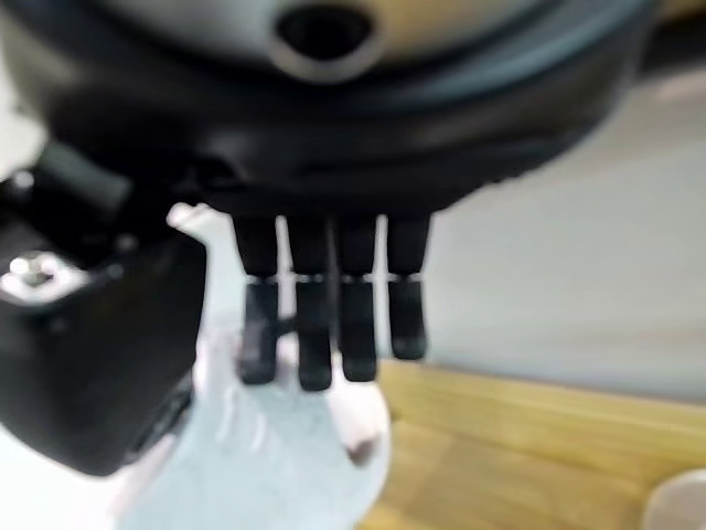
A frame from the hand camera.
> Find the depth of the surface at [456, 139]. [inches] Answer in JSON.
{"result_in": 2.0}
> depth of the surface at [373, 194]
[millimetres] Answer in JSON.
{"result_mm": 64}
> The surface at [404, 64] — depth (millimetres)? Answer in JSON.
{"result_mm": 43}
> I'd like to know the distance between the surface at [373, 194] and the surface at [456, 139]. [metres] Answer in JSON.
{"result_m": 0.019}
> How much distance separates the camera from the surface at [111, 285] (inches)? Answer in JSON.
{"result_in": 2.4}
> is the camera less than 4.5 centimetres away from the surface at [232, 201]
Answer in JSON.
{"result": false}
